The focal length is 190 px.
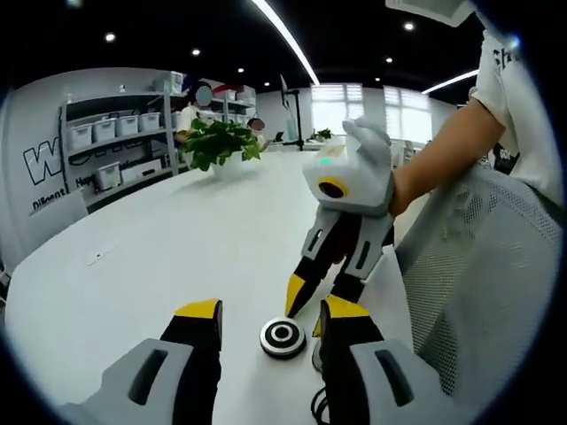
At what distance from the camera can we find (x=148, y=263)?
27.3 centimetres

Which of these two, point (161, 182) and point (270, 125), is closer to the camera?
point (161, 182)

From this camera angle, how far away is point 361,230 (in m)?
0.163

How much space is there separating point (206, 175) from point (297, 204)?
2.327 feet

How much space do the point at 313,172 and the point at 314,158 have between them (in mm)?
12

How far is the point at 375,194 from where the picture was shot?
13.7 centimetres

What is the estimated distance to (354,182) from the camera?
0.137 metres

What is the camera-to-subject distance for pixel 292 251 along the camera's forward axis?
30.1 cm

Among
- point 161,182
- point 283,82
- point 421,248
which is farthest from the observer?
point 283,82

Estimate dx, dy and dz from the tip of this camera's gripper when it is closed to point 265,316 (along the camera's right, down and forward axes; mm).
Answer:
(-19, 54, 72)

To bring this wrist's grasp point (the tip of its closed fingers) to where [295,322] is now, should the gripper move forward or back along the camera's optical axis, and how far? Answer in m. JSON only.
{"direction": "forward", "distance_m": 0.044}

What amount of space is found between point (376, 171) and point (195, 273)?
0.271 m

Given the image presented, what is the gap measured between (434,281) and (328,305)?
0.198 metres

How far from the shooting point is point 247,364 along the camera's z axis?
5.19 inches

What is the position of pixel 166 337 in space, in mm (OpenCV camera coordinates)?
(-51, 54, 59)

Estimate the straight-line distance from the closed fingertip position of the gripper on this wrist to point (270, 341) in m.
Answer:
0.060

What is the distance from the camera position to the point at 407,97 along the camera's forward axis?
3860 millimetres

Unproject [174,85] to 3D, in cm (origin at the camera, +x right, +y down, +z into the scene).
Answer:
(-153.2, -191.3, 192.7)

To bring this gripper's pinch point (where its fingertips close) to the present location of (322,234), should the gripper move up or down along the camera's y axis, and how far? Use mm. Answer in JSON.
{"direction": "up", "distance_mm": 39}

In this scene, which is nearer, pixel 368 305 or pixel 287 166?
pixel 368 305

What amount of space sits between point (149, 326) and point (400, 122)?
634.3 centimetres

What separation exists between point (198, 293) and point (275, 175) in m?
0.685

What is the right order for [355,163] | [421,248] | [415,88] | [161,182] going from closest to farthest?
[355,163]
[421,248]
[161,182]
[415,88]

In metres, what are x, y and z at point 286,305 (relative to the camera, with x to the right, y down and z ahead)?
(0.007, 0.094, 0.182)

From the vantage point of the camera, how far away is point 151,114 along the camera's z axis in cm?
162.0

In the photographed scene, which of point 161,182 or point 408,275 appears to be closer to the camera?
point 408,275

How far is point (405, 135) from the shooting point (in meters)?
4.367
